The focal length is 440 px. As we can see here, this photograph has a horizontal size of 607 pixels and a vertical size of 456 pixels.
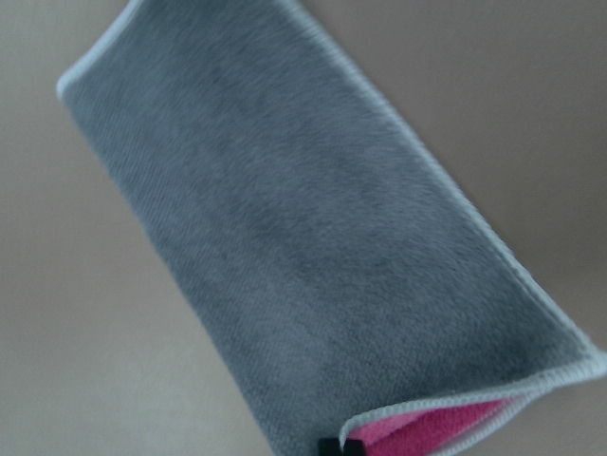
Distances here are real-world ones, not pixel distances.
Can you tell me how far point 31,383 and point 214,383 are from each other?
155 millimetres

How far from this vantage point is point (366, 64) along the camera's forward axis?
18.6 cm

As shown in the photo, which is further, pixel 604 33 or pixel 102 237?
pixel 102 237

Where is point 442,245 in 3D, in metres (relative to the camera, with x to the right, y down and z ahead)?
(0.059, 0.008, 0.186)

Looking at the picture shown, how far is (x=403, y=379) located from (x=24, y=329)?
0.852ft

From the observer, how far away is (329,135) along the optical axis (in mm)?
196

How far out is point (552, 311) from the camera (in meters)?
0.177

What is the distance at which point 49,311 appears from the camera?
0.942ft

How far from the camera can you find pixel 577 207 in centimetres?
17.0

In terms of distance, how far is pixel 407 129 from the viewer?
0.184m

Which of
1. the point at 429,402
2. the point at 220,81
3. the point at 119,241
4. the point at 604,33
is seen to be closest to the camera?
the point at 604,33

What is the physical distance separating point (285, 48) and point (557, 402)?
193 millimetres

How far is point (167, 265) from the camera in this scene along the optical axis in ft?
0.767

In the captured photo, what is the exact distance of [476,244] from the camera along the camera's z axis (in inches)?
7.18

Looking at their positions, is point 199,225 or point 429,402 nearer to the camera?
point 429,402

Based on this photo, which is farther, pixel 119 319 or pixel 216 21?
pixel 119 319

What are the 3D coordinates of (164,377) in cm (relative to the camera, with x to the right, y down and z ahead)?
(-8.3, 9.0, 26.1)

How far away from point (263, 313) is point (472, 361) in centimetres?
9.7

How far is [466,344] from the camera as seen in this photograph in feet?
0.612

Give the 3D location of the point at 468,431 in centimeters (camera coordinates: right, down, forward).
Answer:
(7.1, 8.9, 18.9)

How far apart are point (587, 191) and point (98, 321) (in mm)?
269

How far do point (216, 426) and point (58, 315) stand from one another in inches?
5.05

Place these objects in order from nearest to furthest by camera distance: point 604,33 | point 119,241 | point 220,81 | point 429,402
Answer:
point 604,33 < point 429,402 < point 220,81 < point 119,241
